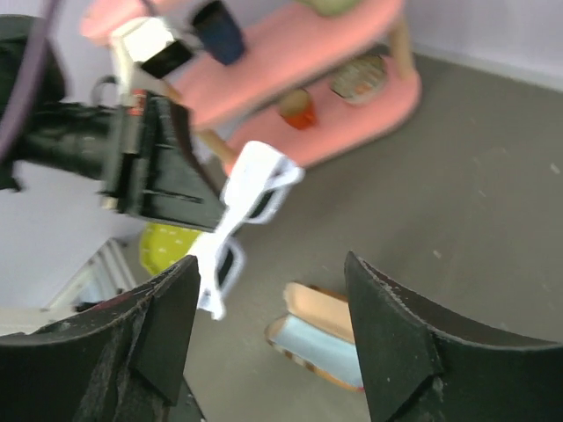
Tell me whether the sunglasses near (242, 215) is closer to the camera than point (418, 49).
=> Yes
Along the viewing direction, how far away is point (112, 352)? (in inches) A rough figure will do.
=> 3 in
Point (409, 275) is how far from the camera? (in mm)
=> 471 mm
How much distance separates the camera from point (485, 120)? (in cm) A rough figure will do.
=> 52 cm
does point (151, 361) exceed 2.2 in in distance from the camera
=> Yes
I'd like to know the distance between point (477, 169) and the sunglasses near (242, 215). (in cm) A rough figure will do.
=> 39 cm
